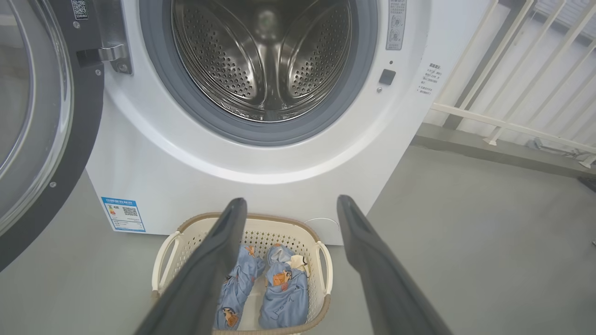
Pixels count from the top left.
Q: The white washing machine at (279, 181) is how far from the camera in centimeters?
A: I'd estimate 45.6 centimetres.
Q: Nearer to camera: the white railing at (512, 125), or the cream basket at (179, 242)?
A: The closer one is the cream basket.
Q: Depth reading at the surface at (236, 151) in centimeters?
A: 42.1 centimetres or so.
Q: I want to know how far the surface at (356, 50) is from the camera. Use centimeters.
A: Somewhere near 33.5 centimetres.
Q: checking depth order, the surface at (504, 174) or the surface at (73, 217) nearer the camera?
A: The surface at (73, 217), by the look of it.
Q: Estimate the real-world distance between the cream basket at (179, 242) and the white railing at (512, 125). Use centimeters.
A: Somewhere around 174.0 centimetres.
